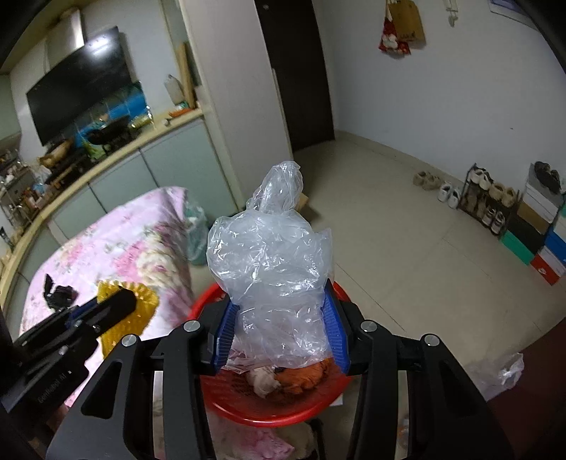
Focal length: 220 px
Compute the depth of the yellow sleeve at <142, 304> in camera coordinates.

That's 12.2 centimetres.

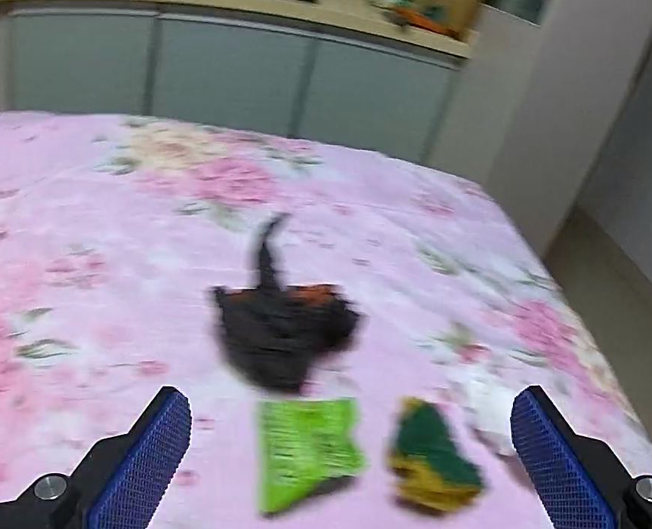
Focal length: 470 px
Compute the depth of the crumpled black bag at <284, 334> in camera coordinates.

That's 22.7 centimetres.

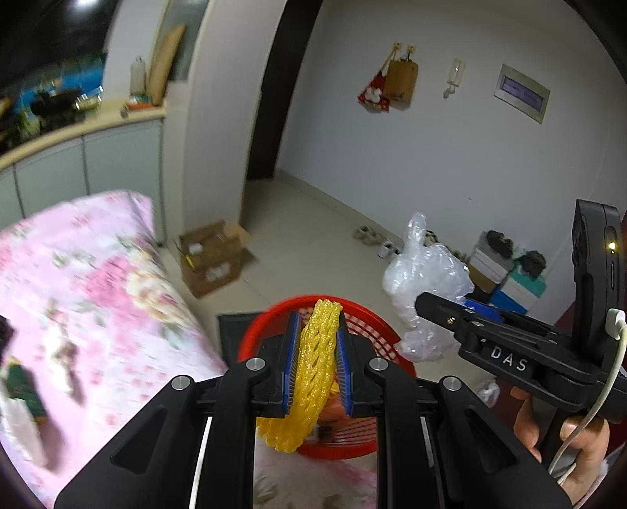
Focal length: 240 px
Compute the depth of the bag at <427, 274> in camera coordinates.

That's 16.6 centimetres.

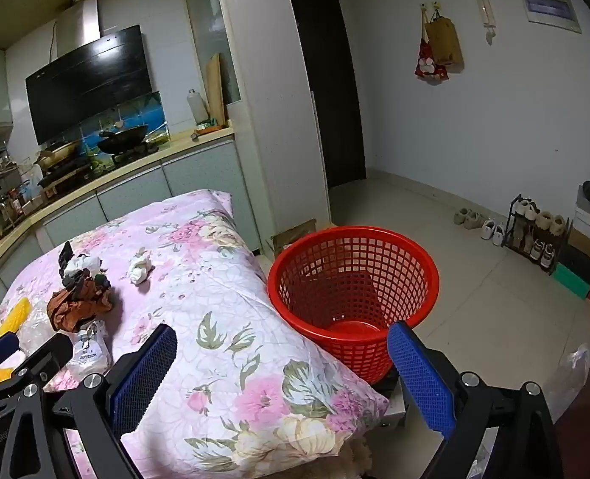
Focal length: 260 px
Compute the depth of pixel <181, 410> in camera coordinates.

That's 15.4 centimetres.

